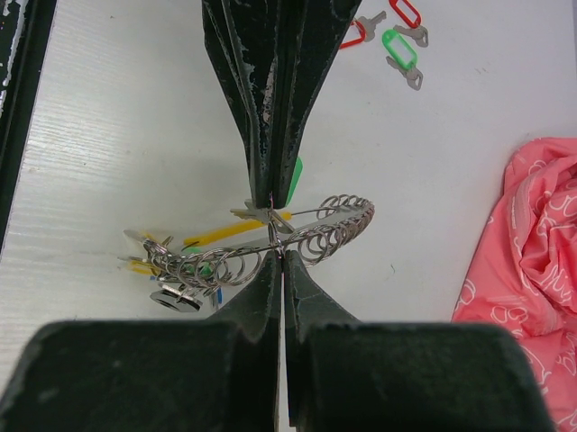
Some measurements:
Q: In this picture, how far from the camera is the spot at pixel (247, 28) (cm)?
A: 9.7 cm.
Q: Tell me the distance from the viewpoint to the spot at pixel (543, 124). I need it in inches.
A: Estimated at 19.7 in.
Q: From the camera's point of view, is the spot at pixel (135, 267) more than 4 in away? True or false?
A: True.
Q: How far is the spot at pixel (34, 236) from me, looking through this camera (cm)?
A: Its depth is about 21.3 cm.
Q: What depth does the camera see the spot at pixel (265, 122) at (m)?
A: Roughly 0.116 m from the viewpoint.
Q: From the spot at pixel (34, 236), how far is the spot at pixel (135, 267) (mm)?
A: Roughly 61 mm.
